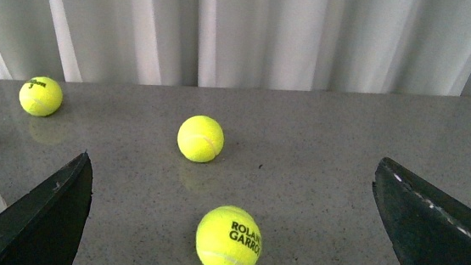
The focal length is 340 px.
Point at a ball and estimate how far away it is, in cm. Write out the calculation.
Location: (228, 237)
Opposite edges: (198, 256), (257, 226)
Apparent size = sqrt((257 - 198)**2 + (256 - 226)**2) = 66 px
Real size ~ 6.7 cm
Depth = focal length * real size / apparent size = 340 * 6.7 / 66 = 34.5 cm
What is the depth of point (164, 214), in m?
0.424
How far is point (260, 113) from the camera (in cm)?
62.7
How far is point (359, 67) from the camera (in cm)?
69.7
